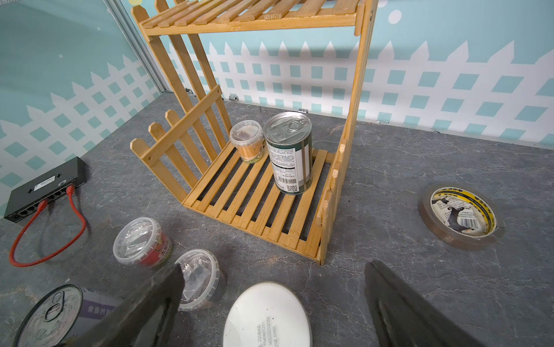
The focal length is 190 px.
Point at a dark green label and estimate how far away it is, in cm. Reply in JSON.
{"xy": [288, 153], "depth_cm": 29.9}
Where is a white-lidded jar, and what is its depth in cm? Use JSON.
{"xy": [267, 315], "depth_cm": 19.4}
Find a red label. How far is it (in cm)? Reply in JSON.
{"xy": [156, 253], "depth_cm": 32.3}
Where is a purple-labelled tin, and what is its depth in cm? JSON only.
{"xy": [50, 312], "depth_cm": 24.8}
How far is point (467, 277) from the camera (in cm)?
26.8
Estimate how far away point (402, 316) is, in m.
0.072
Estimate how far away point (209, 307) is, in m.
0.283
